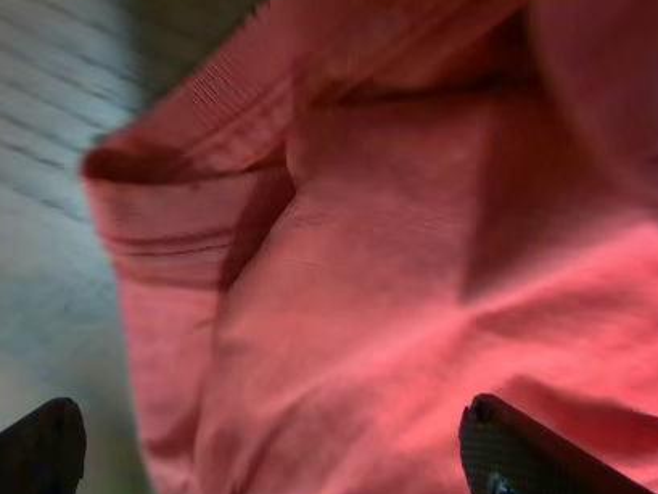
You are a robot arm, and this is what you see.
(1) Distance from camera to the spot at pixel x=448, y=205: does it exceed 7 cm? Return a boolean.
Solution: True
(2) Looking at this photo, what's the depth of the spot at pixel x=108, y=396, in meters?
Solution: Around 0.146 m
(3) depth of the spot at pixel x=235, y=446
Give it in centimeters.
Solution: Around 12.7 cm
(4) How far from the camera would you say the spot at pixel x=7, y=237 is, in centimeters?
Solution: Around 11.9 cm
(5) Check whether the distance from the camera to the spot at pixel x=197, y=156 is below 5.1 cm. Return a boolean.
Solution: False
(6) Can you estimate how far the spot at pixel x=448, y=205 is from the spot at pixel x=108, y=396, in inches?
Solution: Around 4.3 in
